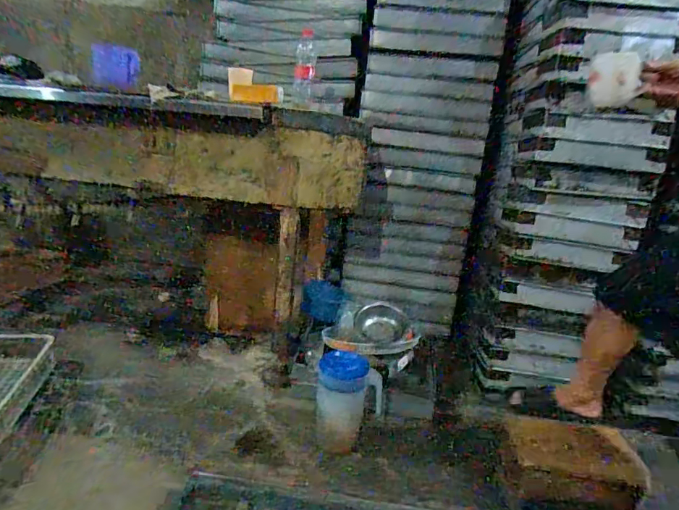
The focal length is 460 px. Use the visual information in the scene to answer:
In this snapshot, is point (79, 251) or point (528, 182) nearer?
point (528, 182)

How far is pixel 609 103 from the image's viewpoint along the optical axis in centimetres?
91.4

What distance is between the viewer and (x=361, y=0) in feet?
4.90

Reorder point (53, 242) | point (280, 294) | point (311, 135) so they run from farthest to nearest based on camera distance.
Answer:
point (53, 242)
point (280, 294)
point (311, 135)

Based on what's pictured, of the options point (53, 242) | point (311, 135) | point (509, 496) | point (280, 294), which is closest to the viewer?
point (509, 496)

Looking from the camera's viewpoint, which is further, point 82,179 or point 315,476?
point 82,179

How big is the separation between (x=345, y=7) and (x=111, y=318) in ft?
4.25

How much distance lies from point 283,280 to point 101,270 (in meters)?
0.69

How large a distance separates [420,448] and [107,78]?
129.8 cm

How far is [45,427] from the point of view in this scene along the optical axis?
1159 mm

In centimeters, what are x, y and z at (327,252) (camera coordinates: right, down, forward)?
(-4.5, -0.9, 171.5)

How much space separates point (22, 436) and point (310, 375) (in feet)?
2.42

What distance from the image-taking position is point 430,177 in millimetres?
1615

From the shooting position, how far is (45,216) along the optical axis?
5.015 feet

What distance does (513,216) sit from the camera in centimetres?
141.1

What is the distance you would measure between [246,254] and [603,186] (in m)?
1.13

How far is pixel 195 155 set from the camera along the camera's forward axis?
4.328ft

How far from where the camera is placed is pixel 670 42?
112.8 centimetres

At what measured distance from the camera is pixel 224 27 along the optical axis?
63.55 inches

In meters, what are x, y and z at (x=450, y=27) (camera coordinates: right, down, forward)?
(0.356, -0.728, 1.466)

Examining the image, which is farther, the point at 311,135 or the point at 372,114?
the point at 372,114

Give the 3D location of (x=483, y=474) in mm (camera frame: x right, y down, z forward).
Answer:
(331, 505, 1054)

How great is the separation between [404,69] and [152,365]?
50.77 inches
